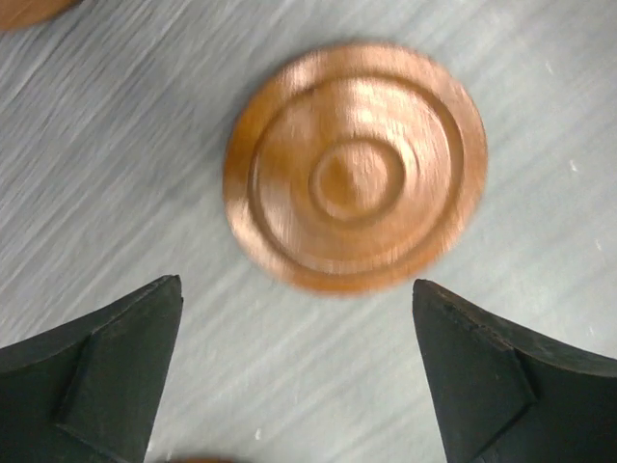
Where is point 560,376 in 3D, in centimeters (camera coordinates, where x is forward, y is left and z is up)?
(6.5, -3.9, -2.3)

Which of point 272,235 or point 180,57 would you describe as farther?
point 272,235

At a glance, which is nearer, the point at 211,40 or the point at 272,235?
the point at 211,40

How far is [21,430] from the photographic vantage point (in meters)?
0.064

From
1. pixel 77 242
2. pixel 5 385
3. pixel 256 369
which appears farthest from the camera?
pixel 256 369

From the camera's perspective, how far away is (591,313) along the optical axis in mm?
242

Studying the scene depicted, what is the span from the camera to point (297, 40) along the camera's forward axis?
0.497ft

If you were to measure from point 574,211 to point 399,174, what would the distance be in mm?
99

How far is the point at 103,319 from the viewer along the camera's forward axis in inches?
3.86

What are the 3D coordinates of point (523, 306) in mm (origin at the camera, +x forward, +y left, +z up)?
(233, -120, -42)

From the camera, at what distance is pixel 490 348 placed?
0.087 m

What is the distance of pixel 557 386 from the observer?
2.57 inches

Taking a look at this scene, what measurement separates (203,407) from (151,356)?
13.7 cm

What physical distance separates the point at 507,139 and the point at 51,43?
182 millimetres

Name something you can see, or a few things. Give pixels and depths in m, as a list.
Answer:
- coaster (355, 166): 0.171 m

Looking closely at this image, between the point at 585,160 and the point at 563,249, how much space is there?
49 millimetres

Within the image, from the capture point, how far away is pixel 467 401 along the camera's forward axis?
0.100 metres

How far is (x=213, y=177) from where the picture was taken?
0.173 metres
